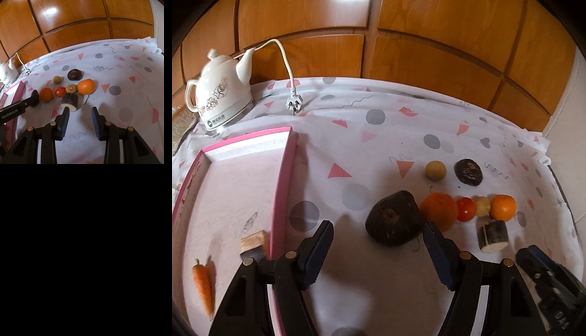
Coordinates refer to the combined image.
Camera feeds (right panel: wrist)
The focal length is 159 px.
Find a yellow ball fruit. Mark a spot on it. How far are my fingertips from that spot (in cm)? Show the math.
Where the fingertips would meet: pixel (377, 221), depth ≈ 13.1 cm
Yellow ball fruit: pixel (435, 170), depth ≈ 18.3 cm
Forward = object depth − fingertip depth = 18.3 − 13.1 = 5.2 cm
Right of the fingertips ≈ 7.1 cm
Down from the fingertips ≈ -4.6 cm
Distance = √(forward² + right² + down²) = √(5.2² + 7.1² + (-4.6)²) = 9.9 cm
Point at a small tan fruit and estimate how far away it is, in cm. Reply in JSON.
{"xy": [482, 205], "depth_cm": 15.4}
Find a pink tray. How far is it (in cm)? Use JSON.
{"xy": [282, 181], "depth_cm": 12.6}
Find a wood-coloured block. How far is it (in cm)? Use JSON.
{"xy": [254, 245], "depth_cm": 7.8}
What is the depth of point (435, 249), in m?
0.085
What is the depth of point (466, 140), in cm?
26.2
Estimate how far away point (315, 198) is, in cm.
14.6
